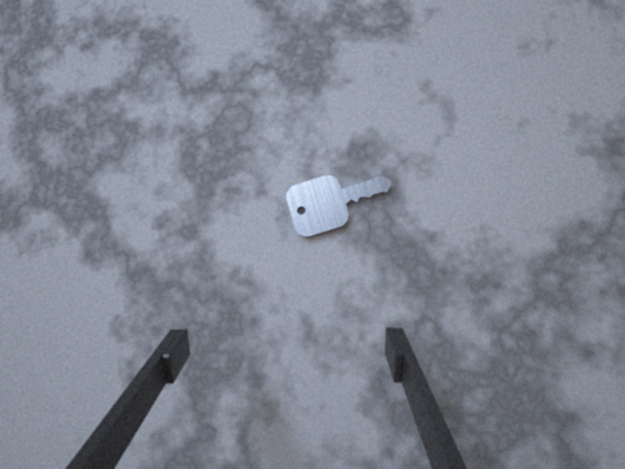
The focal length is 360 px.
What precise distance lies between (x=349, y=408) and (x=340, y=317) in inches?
1.45

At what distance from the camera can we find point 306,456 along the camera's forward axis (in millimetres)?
145

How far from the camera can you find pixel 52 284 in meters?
0.17

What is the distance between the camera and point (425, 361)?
0.478ft

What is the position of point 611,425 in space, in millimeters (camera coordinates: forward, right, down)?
(133, 112, 72)

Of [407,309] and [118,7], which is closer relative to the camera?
[407,309]

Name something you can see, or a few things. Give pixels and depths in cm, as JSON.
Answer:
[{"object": "key", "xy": [328, 202], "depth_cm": 15.9}]

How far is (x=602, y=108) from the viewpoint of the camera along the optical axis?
0.15m

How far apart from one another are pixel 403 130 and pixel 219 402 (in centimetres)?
14.6

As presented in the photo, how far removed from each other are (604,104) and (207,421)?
0.22 meters

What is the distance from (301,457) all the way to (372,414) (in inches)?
1.34

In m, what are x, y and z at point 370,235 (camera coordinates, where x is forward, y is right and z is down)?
(0.158, 0.026, 0.001)

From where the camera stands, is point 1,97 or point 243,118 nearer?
point 243,118

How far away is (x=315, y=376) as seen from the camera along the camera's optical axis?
0.15 meters

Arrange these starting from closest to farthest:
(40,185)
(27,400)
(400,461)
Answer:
1. (400,461)
2. (27,400)
3. (40,185)

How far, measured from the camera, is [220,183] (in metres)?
0.17

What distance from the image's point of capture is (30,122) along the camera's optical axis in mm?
192

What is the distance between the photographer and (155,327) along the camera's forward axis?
16.3cm
